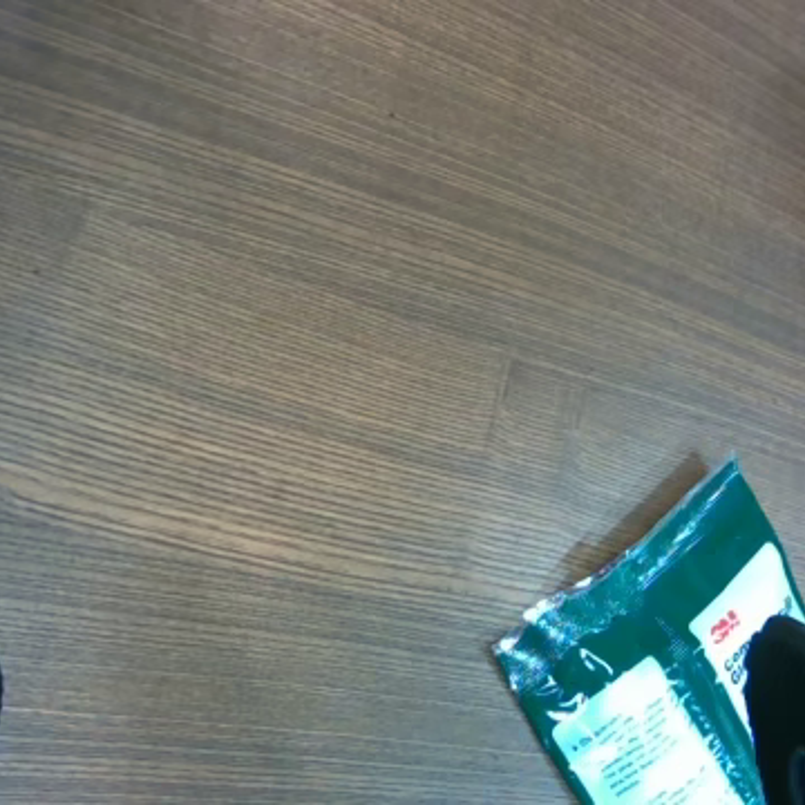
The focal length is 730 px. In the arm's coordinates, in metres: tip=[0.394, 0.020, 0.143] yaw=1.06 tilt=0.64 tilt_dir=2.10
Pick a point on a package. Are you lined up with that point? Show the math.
Package: pixel (622, 658)
Where the gripper would land, going straight down: (208, 542)
Error right in the picture ≈ 0.162 m
Error up in the picture ≈ -0.049 m
Picture right, in the arm's axes = (cos(yaw), sin(yaw)) = (cos(1.06), sin(1.06)) = (0.489, 0.872)
Picture up, in the arm's axes = (-sin(yaw), cos(yaw)) = (-0.872, 0.489)
Move = error right · picture right + error up · picture up = 0.162 · (0.489, 0.872) + (-0.049) · (-0.872, 0.489) = (0.122, 0.117) m
Goal = tip + move = (0.394, 0.020) + (0.122, 0.117) = (0.516, 0.137) m
Distance to move = √(0.122² + 0.117²) = 0.169 m
Lined up (within 0.02 m)? 0.169 ≥ 0.02, so no
